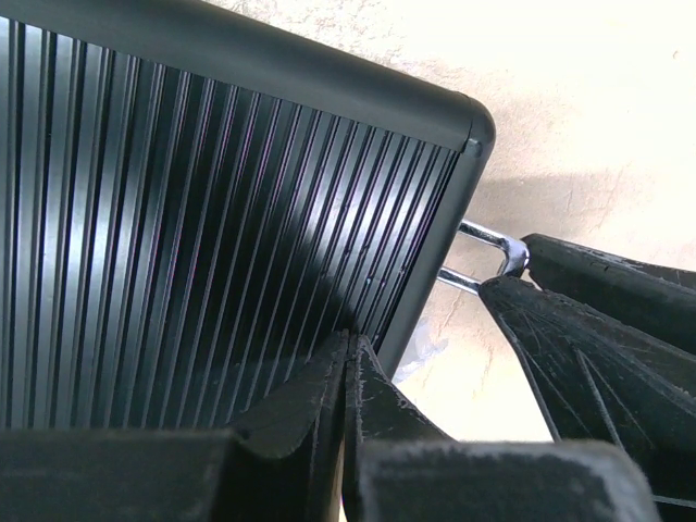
Operator: Looking at this photo, what's the depth of the surface at (106,24)?
Robot: I'd estimate 9.4 centimetres.
Operator: Would the surface at (429,410) be more than 50 centimetres from the camera in this shot? Return a boolean.
Robot: false
Operator: The surface at (692,342) is how far from the surface at (94,157)?
Robot: Best guess: 18.0 centimetres.
Operator: In this photo, does the surface at (396,111) lie less than 8 centimetres from the point the shot was taken from? Return a boolean.
Robot: false
Operator: Does the surface at (94,157) or the surface at (692,342) sit farther from the camera?
Robot: It would be the surface at (692,342).
Operator: Need depth of the surface at (325,219) from the camera.
Robot: It's roughly 12.8 centimetres from the lens.
Operator: Need depth of the surface at (497,120) from the camera.
Robot: Maybe 20.0 centimetres.
Operator: How far from the surface at (497,120) is the surface at (396,111)?
Robot: Just about 9.9 centimetres.
